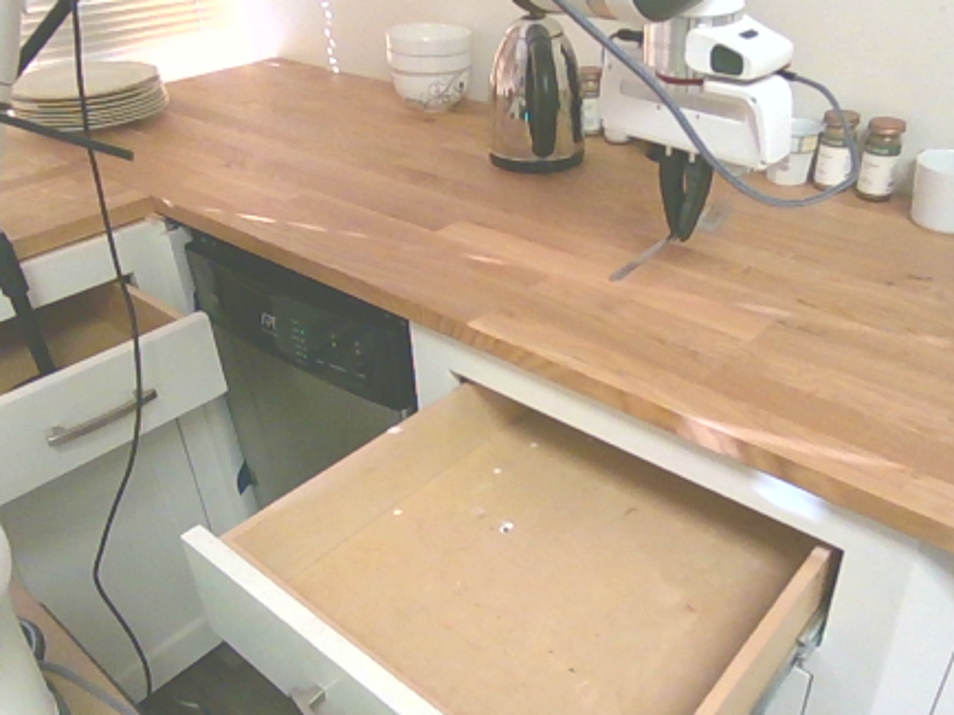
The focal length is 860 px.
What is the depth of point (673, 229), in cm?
86.1
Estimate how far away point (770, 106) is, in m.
0.713
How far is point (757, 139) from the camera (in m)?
0.738
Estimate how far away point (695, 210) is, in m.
0.840
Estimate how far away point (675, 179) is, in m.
0.831
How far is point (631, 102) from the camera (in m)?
0.820
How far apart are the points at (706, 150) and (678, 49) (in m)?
0.097
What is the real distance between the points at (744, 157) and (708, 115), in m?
0.049
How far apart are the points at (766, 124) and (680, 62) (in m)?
0.090
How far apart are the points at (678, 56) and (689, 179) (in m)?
0.125
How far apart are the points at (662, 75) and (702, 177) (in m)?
0.104
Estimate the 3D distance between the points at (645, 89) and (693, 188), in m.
0.103
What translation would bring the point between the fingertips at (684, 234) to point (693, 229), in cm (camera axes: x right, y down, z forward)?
0.7, -0.3, -0.9
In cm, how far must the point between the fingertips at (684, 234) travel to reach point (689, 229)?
1.6
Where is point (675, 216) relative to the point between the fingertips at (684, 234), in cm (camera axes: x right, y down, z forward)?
-1.2, -1.5, -1.6
